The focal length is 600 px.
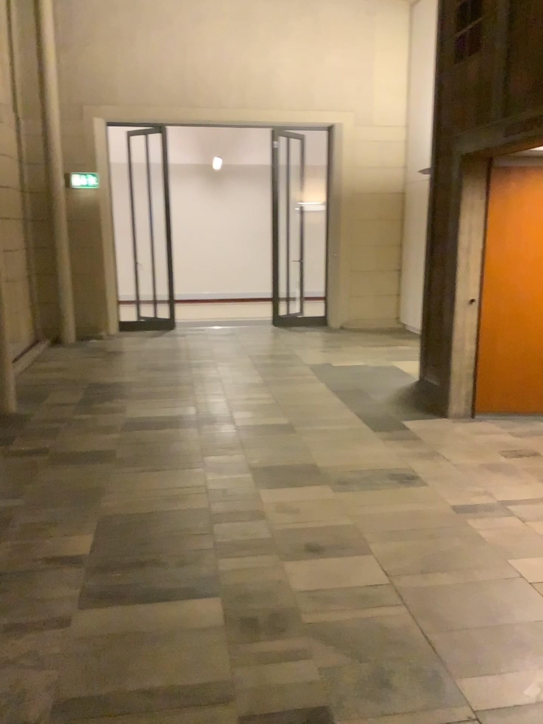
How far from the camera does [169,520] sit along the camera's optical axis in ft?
10.6

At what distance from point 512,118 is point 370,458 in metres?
2.48

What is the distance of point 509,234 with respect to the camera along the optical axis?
4.67m

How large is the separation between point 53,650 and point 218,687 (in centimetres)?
65

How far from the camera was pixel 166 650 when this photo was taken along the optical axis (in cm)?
223

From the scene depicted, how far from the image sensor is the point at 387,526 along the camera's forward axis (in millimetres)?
3197

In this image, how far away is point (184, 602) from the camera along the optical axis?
2521mm

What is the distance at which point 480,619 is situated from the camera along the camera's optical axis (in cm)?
242

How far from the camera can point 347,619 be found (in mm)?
2416

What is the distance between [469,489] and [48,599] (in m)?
2.43

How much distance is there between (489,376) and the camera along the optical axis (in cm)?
494

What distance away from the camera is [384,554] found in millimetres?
2914

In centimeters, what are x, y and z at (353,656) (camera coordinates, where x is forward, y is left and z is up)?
(220, -30, -110)

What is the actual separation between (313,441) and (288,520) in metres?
1.29

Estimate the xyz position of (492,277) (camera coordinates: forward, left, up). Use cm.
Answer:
(479, -176, 61)

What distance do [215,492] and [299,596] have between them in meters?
1.15

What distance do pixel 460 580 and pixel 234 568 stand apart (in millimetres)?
1020

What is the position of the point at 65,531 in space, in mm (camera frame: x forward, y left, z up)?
(3113, 1059, -916)
